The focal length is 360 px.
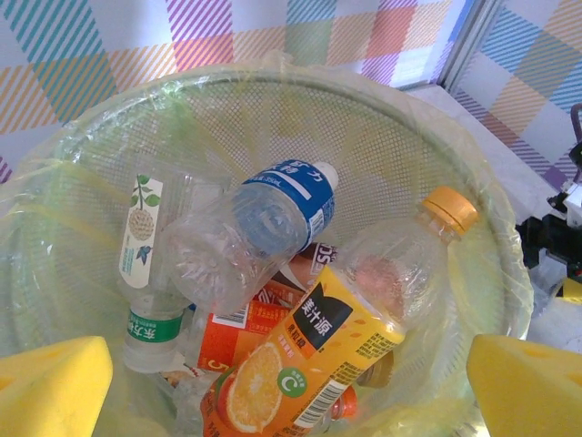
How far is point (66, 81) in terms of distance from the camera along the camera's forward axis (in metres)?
0.463

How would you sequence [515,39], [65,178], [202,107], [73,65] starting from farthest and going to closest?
[515,39], [73,65], [202,107], [65,178]

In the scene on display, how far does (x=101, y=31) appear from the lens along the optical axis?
43.7 cm

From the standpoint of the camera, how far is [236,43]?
1.743 ft

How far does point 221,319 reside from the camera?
25.5 cm

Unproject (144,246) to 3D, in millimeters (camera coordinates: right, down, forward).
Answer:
(-94, 18, 237)

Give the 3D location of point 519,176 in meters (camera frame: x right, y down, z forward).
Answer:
(0.422, -0.078, 0.638)

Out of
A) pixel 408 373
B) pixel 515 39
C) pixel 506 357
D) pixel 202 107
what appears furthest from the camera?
pixel 515 39

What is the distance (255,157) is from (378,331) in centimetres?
18.5

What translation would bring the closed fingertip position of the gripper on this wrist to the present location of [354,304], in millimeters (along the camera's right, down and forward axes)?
(36, 10, 97)

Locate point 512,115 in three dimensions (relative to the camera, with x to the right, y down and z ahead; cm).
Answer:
(46.6, -21.5, 72.6)

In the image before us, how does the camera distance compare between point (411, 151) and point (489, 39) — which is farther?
point (489, 39)

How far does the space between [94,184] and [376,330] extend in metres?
0.191

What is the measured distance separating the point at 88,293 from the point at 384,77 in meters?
0.695

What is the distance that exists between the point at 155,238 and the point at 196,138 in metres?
0.089

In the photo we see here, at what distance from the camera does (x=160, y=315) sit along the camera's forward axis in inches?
10.22

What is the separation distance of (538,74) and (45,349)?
0.838 metres

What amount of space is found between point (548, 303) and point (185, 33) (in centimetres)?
62.3

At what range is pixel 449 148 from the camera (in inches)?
8.97

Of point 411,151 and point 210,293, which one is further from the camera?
point 411,151

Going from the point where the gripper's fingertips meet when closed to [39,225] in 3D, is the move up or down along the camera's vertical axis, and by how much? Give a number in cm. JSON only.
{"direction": "up", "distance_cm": 3.2}

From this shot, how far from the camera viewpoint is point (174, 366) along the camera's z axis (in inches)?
11.26

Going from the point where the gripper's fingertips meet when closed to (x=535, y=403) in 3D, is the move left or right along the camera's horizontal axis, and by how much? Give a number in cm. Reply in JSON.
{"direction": "right", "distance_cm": 4.8}

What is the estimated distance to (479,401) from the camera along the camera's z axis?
8.9 cm

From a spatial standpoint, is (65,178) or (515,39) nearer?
(65,178)

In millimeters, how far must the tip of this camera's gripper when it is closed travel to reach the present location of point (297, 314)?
118

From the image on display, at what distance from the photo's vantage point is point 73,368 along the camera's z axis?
0.256 feet
